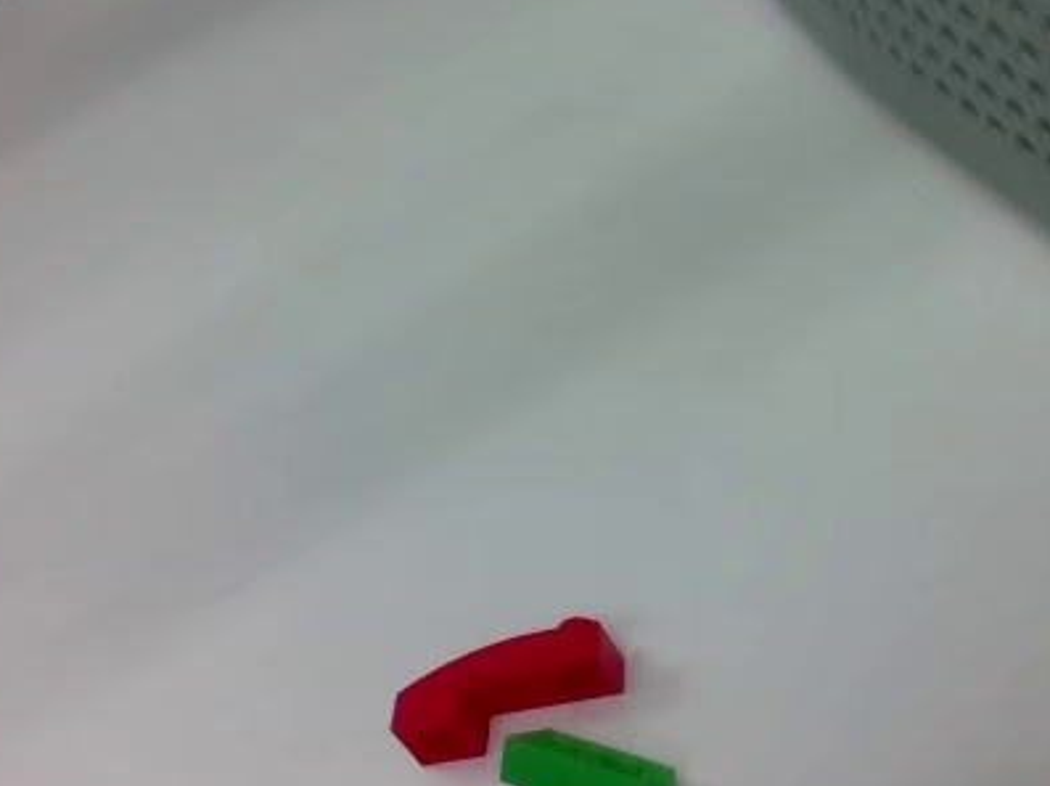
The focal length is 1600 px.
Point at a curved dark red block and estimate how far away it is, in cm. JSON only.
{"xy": [572, 662], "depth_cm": 33.3}
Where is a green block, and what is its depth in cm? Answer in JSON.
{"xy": [567, 771], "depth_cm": 31.4}
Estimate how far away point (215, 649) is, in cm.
39.8
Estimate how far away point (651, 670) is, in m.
0.340
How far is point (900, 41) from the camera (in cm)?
38.1
